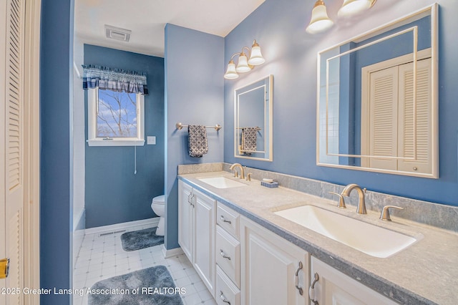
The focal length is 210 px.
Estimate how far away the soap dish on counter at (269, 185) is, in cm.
162.4
